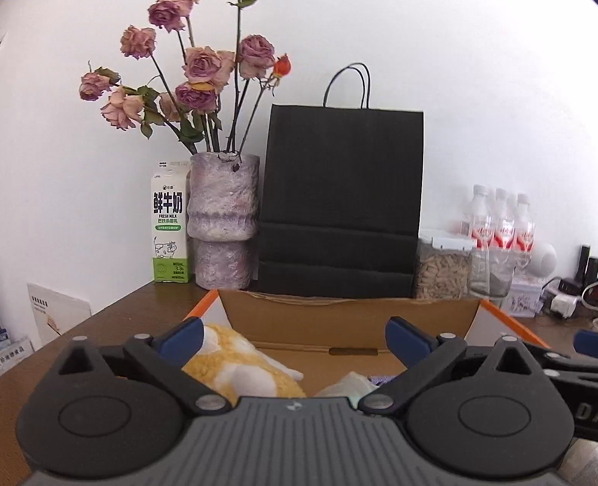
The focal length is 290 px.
* **sensor-to-black paper bag at (342, 199) distance:** 43.6 cm
* **the yellow plush toy at (240, 369) depth value:** 13.4 cm
* **larger camera distance the pale green bag at (346, 387) or the milk carton at (168, 226):** The milk carton
* **depth of point (434, 35):** 44.8 cm
* **the cardboard box at (347, 312) depth value:** 30.6 cm
* **point (135, 75) distance to camera:** 53.8 cm
* **lens-to-point (158, 46) distance:** 51.2 cm
